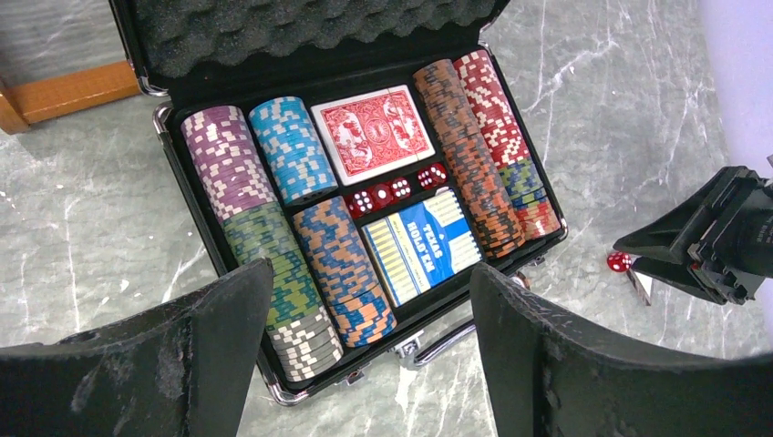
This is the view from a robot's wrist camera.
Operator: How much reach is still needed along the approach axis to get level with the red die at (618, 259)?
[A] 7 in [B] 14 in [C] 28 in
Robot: A
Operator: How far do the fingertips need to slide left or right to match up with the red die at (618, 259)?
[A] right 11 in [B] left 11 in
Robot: A
